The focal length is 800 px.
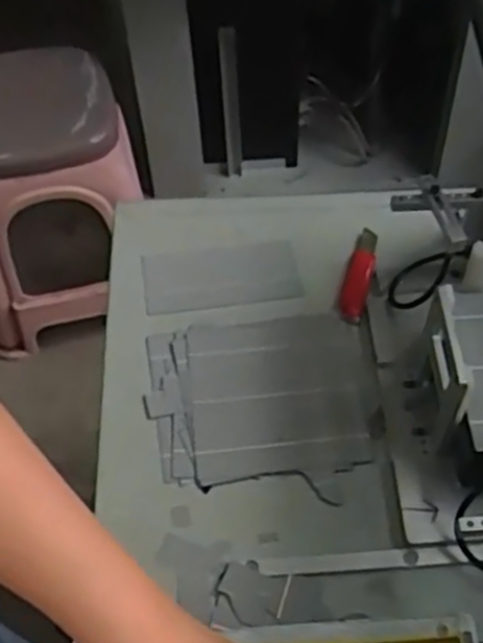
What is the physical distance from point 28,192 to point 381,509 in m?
0.958

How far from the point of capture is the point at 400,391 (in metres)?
0.716

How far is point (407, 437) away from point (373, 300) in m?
0.152

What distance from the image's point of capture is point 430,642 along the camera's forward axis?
50.0 cm

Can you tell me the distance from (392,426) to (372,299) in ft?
0.466

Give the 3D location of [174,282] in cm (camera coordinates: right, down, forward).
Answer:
(-6.6, -3.9, 81.1)

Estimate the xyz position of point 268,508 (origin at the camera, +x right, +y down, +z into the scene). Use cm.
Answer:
(2.3, 15.6, 66.6)

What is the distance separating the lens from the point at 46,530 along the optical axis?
13.99 inches

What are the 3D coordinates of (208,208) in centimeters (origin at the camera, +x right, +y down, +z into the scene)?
(-3.5, -12.2, 87.7)

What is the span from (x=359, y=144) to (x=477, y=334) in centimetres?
114.4

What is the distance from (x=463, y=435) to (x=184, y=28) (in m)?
1.088

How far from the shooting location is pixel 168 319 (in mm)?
773

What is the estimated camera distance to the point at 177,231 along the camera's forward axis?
0.854 meters

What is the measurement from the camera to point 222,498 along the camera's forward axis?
674mm

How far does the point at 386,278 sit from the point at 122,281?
26.6 cm

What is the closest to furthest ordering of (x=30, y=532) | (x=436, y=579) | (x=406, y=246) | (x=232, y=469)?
(x=30, y=532)
(x=436, y=579)
(x=232, y=469)
(x=406, y=246)

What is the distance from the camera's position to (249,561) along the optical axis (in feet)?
2.092

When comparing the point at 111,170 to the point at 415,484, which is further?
the point at 111,170

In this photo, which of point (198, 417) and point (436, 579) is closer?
point (436, 579)

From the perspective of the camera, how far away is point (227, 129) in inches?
66.97

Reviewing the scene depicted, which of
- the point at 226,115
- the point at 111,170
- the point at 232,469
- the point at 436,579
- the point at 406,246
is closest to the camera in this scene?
the point at 436,579

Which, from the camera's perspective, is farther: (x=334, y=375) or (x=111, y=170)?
(x=111, y=170)

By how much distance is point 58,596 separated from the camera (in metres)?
0.354
